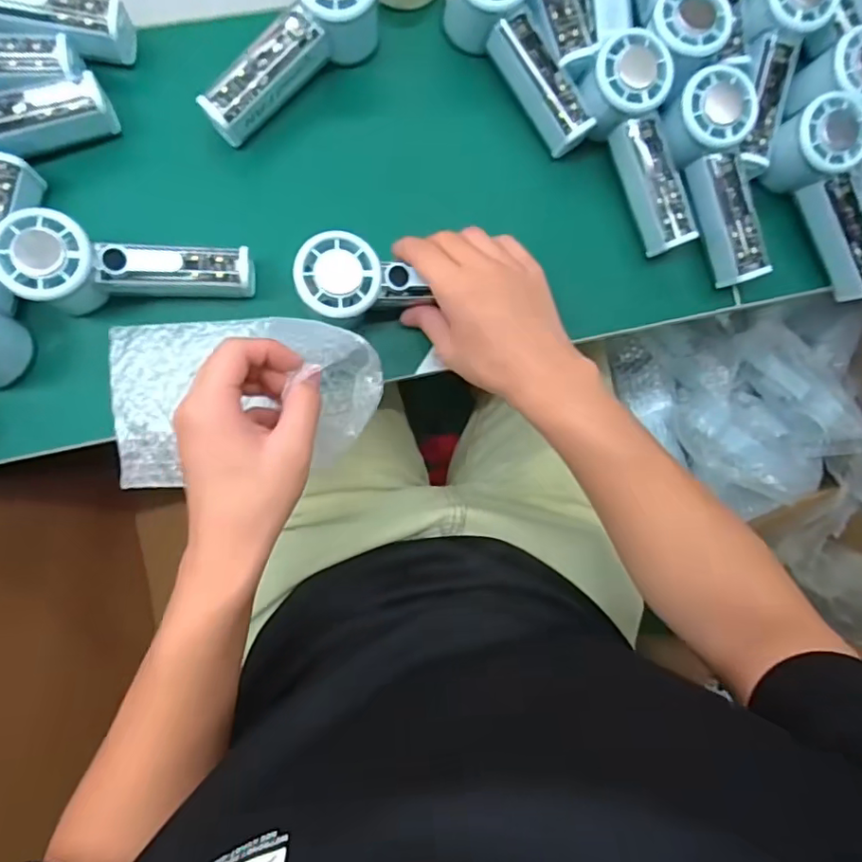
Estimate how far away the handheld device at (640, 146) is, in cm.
42.6
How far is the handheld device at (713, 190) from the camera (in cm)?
42.5
